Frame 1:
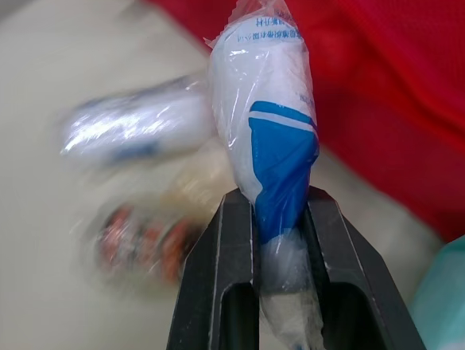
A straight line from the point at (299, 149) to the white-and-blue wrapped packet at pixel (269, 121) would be 1.1 cm long.
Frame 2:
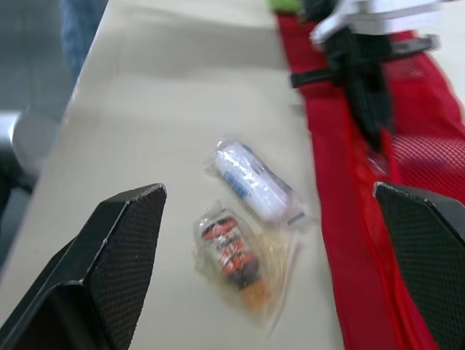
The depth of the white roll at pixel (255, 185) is 23.5 cm.
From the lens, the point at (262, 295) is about 20.5 cm away.
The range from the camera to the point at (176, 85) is 29.5 cm.
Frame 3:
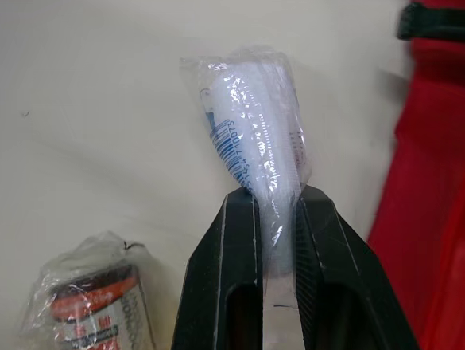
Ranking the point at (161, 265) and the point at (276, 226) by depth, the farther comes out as the point at (161, 265).
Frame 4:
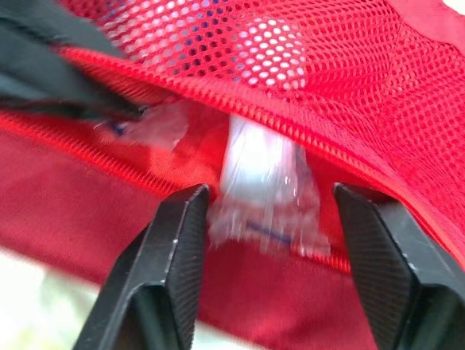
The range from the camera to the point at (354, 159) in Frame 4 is 7.5 cm.
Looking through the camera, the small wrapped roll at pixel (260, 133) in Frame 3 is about 9.2 cm away.
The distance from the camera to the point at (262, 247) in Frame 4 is 10.4 cm.
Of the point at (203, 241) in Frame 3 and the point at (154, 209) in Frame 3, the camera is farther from the point at (154, 209) in Frame 3.
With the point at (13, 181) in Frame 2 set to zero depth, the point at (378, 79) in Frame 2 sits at -10.1 cm.
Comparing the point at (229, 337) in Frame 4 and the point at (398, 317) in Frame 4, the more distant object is the point at (229, 337) in Frame 4.
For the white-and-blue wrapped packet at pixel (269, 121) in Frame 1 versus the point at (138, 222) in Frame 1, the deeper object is the point at (138, 222) in Frame 1.
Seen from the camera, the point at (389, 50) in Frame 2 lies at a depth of 24.4 cm.
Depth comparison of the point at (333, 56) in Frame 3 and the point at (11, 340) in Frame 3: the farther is the point at (333, 56) in Frame 3.
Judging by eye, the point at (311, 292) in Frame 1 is 6.6 cm from the camera.
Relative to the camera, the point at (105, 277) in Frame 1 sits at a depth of 14.8 cm.
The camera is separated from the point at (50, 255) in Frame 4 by 9.6 cm.
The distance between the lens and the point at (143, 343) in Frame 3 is 9.7 cm.
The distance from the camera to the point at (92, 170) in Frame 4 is 10.2 cm.
